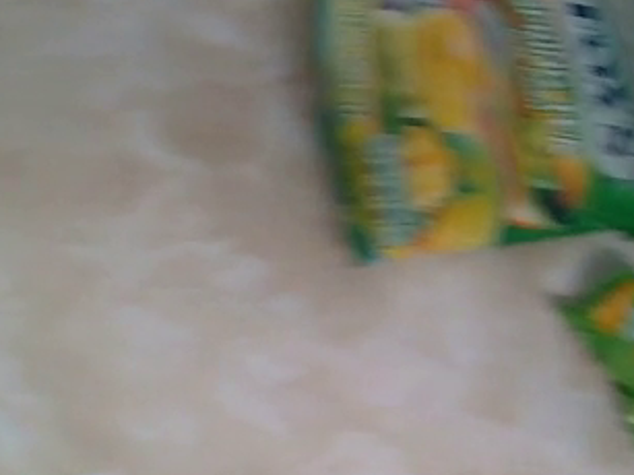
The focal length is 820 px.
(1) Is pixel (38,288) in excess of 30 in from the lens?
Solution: Nope
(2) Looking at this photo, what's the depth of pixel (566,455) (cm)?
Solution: 30.0
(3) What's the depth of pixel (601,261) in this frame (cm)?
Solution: 33.5
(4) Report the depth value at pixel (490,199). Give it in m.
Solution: 0.311
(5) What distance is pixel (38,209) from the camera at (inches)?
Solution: 11.5
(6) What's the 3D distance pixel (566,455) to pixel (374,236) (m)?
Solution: 0.113
